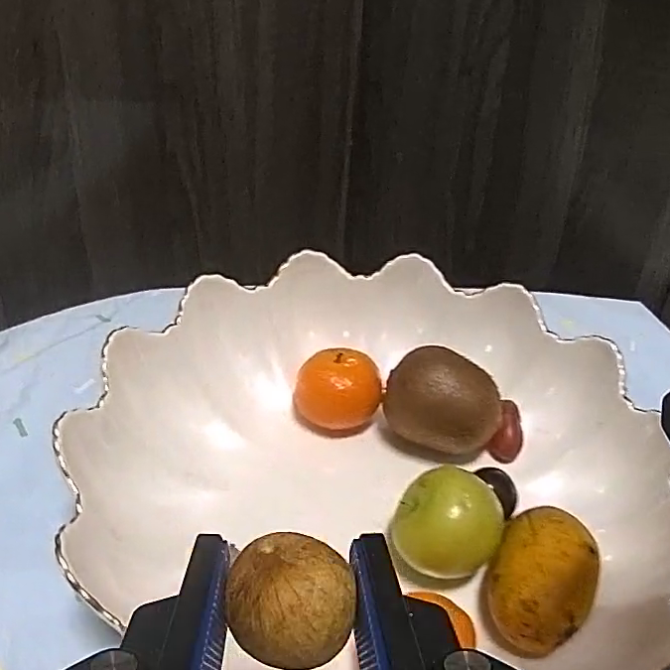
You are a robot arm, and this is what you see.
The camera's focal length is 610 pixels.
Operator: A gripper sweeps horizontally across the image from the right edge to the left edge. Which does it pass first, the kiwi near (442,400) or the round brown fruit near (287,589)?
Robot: The kiwi.
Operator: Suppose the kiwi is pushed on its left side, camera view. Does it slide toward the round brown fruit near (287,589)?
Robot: No.
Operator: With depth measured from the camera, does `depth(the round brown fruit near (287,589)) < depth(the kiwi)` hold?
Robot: Yes.
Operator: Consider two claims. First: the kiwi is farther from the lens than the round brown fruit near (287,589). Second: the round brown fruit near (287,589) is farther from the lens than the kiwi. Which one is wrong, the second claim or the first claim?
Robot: The second claim.
